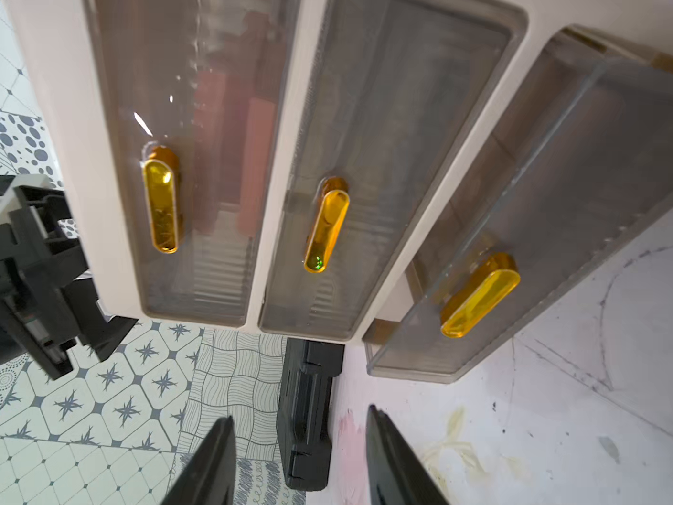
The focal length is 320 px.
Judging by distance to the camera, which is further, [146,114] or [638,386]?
[638,386]

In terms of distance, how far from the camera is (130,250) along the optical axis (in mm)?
148

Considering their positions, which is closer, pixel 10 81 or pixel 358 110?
pixel 358 110

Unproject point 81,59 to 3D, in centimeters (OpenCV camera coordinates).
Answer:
(-8.3, -5.8, 9.3)

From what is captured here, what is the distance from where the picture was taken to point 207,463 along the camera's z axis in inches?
2.77

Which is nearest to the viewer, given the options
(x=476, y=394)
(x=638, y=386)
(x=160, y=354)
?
(x=638, y=386)

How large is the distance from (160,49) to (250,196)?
0.191 ft

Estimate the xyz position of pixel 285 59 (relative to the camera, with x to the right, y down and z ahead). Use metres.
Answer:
(-0.017, -0.060, 0.104)

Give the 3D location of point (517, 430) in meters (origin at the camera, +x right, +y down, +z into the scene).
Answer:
(0.101, 0.095, 0.200)

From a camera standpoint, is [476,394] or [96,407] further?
[96,407]

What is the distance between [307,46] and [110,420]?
74.6 cm

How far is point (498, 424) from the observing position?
0.21 metres

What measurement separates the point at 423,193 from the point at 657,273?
100 millimetres

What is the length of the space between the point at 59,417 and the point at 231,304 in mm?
657

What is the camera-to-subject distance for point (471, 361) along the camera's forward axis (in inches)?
8.07

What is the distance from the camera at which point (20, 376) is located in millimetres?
566

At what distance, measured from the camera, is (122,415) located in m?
0.59

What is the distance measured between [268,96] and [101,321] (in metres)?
0.21

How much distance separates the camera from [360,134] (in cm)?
12.2

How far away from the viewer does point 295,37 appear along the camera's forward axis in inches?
3.94

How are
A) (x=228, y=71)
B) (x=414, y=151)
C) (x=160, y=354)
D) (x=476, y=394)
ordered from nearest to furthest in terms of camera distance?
(x=228, y=71) → (x=414, y=151) → (x=476, y=394) → (x=160, y=354)

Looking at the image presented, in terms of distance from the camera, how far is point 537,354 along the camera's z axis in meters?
0.20

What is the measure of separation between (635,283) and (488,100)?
0.10 m
